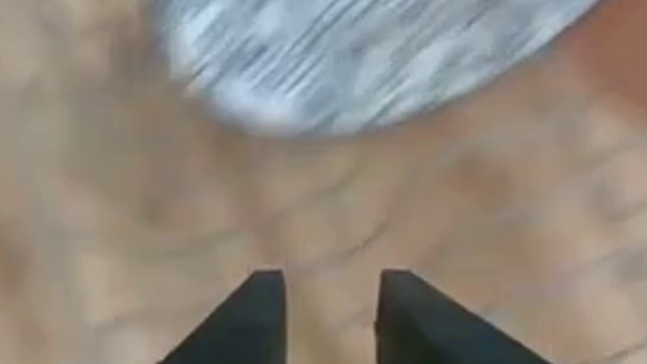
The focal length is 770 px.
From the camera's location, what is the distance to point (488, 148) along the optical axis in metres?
0.36

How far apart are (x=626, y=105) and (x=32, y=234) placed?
264 mm

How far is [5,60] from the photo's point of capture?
0.36 meters

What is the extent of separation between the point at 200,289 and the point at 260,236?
0.04m

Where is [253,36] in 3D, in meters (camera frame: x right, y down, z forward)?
(-0.026, -0.052, 0.278)

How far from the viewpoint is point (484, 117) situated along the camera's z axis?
14.53 inches

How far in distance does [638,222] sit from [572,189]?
33mm

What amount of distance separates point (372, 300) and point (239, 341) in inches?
10.46

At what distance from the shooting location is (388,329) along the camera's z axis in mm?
99

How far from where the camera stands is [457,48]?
336 mm

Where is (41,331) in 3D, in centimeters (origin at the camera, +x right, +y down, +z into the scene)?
(-12.2, 6.5, 32.9)

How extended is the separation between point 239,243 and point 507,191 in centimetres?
12.5

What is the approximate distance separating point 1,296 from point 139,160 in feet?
0.28

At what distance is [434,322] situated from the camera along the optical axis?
0.09 metres

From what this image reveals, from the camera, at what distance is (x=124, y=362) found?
1.077 ft

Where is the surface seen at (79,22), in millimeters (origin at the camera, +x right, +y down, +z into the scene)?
(-117, -77, 366)

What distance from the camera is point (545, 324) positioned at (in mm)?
345

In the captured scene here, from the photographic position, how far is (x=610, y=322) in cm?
34.8
